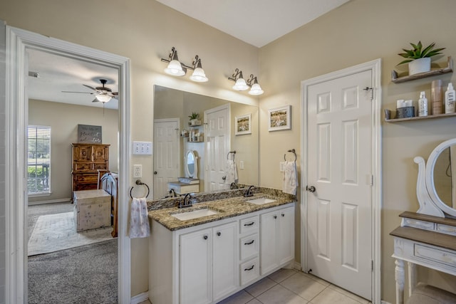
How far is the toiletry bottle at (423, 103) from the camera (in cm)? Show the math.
Endpoints: (423, 90), (423, 116)
Physical span ≈ 19.4 cm
Span in pixels = 116 − 90 = 26 px
Focal length ≈ 210 px
Depth = focal length × physical span ÷ span in pixels = 210 × 19.4 ÷ 26 = 156.7 cm
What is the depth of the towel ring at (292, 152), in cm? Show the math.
Endpoints: (284, 154), (297, 154)
Physical span ≈ 15.5 cm
Span in pixels = 297 − 284 = 13 px
Depth = focal length × physical span ÷ span in pixels = 210 × 15.5 ÷ 13 = 250.4 cm
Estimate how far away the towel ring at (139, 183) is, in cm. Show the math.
Endpoints: (129, 190), (150, 190)
Physical span ≈ 18.4 cm
Span in pixels = 150 − 129 = 21 px
Depth = focal length × physical span ÷ span in pixels = 210 × 18.4 ÷ 21 = 184.0 cm
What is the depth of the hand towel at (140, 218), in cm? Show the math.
Endpoints: (139, 197), (139, 238)
Physical span ≈ 34.2 cm
Span in pixels = 238 − 197 = 41 px
Depth = focal length × physical span ÷ span in pixels = 210 × 34.2 ÷ 41 = 175.2 cm
